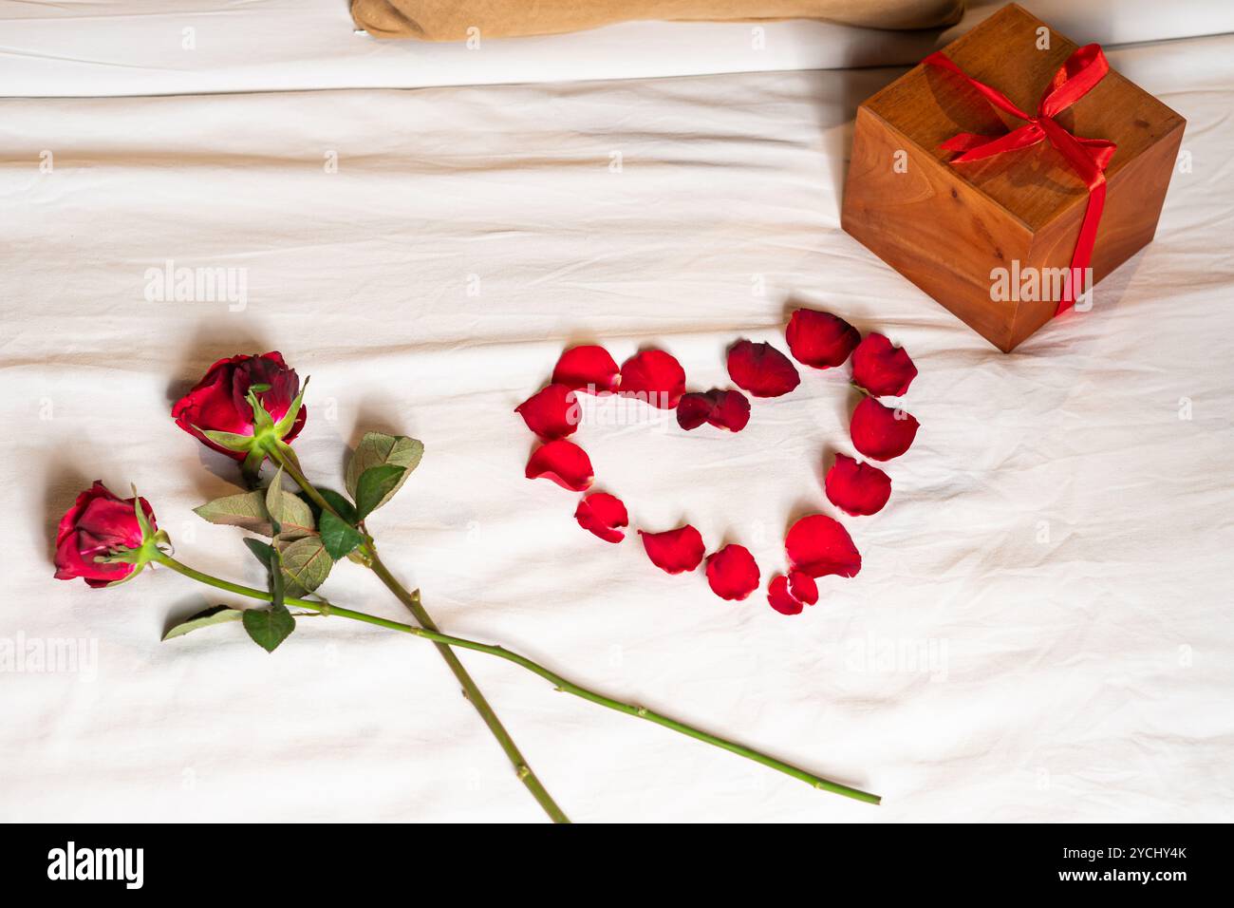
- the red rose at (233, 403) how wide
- 0.058 meters
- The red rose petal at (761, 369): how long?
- 0.037 meters
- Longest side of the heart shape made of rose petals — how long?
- 0.180 meters
